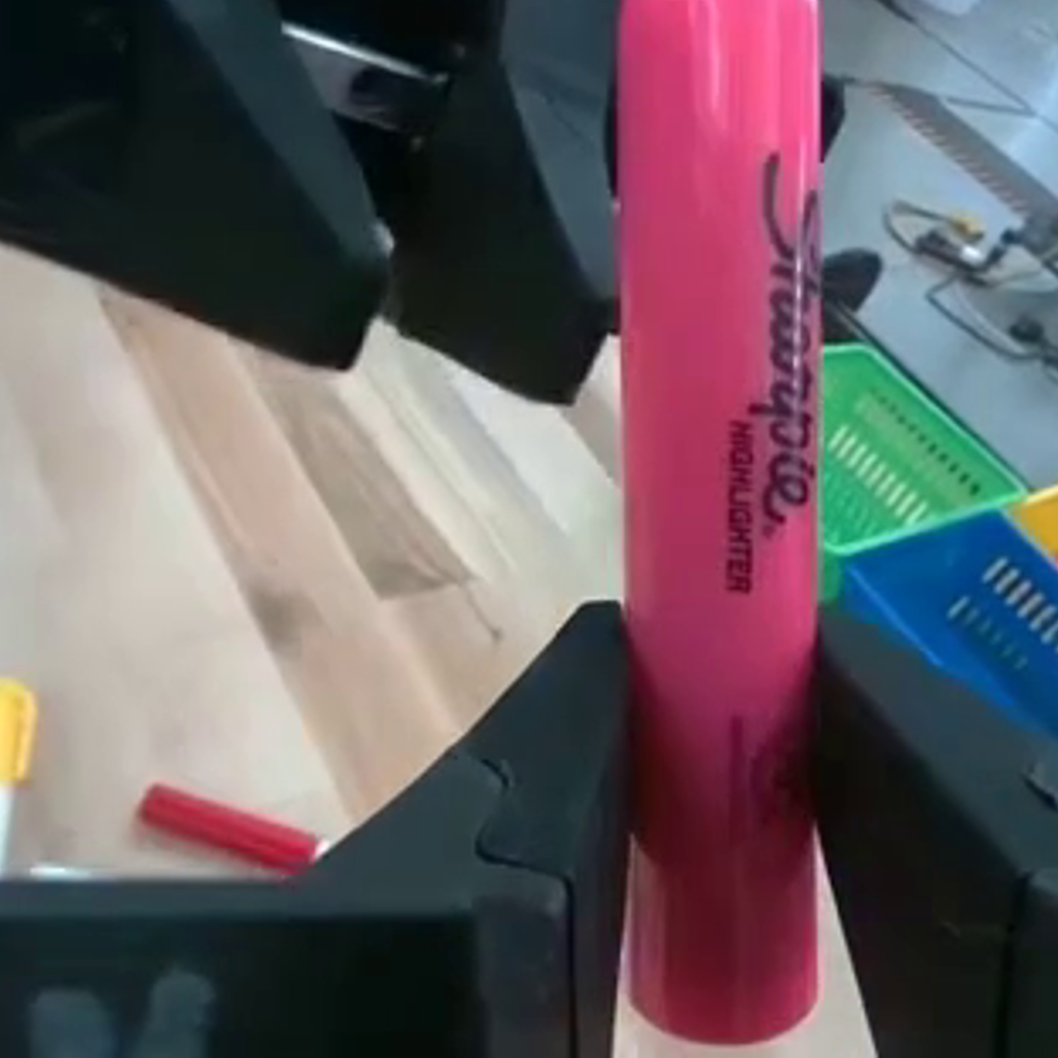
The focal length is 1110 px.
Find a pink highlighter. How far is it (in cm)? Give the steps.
Pixel: (717, 483)
Edge pixels: (622, 444), (818, 444)
Apparent span = 818 - 622 = 196 px
Real span ≈ 1.6 cm
Depth = focal length × real span / apparent span = 1110 × 1.6 / 196 = 9.1 cm
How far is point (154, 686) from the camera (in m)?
0.317
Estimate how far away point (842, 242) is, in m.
3.134
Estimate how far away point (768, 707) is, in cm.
9.0
